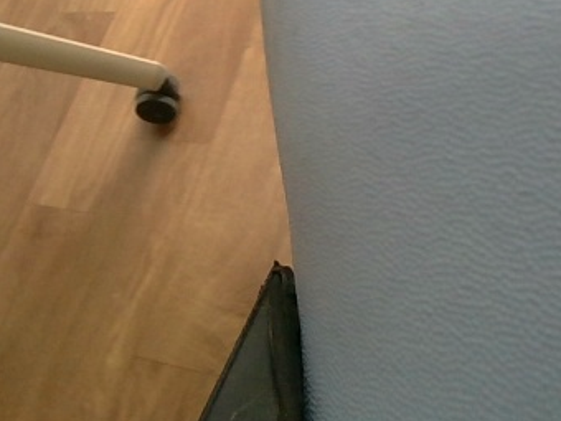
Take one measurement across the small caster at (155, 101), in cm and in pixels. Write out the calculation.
Actual span ≈ 4.8 cm
Edges: (136, 101), (179, 101)
Apparent span = 179 - 136 = 43 px
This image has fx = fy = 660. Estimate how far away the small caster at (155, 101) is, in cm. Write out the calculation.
Depth = focal length × actual span / apparent span = 660 × 4.8 / 43 = 73.7 cm
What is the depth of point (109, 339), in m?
0.650
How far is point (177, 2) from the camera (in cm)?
85.4
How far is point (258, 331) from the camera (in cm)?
7.9
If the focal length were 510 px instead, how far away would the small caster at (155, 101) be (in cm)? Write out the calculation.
Depth = focal length × actual span / apparent span = 510 × 4.8 / 43 = 56.9 cm
